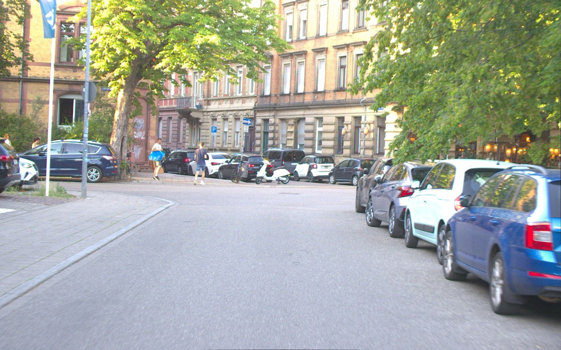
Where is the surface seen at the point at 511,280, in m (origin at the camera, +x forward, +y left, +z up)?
(9.52, -2.21, -1.03)

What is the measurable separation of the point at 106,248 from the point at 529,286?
308 inches

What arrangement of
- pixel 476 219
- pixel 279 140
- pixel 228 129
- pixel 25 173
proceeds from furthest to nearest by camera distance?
pixel 228 129
pixel 279 140
pixel 25 173
pixel 476 219

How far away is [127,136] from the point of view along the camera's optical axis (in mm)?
42079

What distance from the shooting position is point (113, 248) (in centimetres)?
1559

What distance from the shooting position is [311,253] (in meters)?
15.3

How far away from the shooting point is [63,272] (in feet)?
40.3

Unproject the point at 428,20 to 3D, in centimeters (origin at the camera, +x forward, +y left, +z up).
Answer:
(1941, -290, 291)

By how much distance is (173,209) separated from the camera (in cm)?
2530

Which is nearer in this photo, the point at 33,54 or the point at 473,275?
the point at 473,275

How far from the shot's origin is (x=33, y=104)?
5139 centimetres

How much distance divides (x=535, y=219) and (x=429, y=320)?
4.51ft

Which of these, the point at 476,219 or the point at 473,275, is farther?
the point at 473,275

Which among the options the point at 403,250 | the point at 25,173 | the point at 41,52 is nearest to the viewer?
the point at 403,250

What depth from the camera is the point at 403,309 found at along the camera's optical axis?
10166 millimetres

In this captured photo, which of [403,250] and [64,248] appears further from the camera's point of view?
[403,250]

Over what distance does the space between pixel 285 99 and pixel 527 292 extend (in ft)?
194

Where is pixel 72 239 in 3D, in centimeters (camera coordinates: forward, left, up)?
(1650, 340, -111)

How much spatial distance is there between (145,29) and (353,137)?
2111 centimetres

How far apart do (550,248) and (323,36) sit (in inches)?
2182

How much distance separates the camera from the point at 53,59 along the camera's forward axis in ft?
169

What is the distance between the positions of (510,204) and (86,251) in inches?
268

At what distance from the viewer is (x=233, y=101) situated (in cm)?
7648
